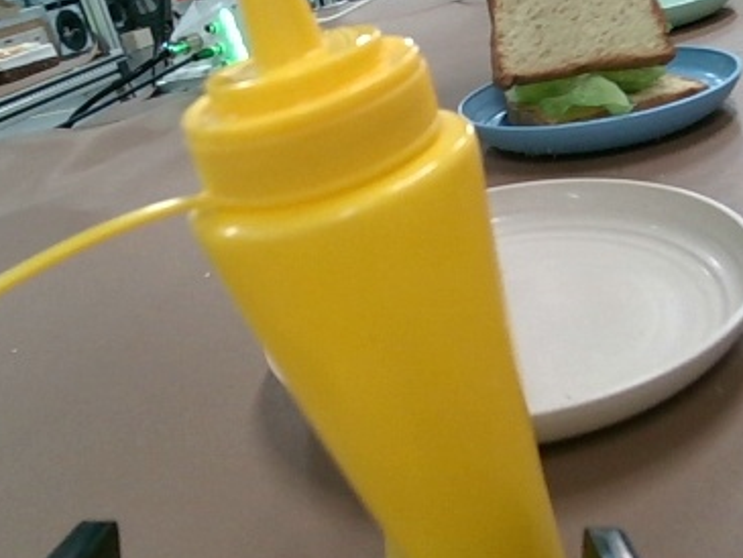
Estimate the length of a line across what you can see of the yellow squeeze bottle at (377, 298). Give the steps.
True span ≈ 4.0 cm
Edges: (253, 325), (498, 273)
Apparent span = √((498 − 253)² + (325 − 273)²) = 250 px
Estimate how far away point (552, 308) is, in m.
0.323
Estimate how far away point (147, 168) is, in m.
0.739
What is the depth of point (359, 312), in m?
0.117
